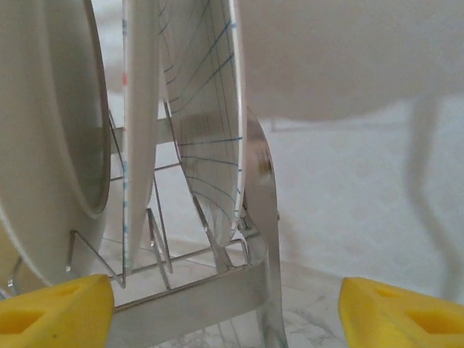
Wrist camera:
Which side of the fingers is the plate located at (42, 148) on, and how far over? Report lengths in millimetres. Just the number. Count right as positive. -74
Homework: in the wrist camera image, how far above or below the gripper axis is the plate located at (42, 148)? Report lengths in millimetres. Just the number. Use signs: + is up. +30
From the fingertips, how far forward (along the gripper axis) is the plate located at (42, 148)? Report lengths in millimetres. Just the number. 44
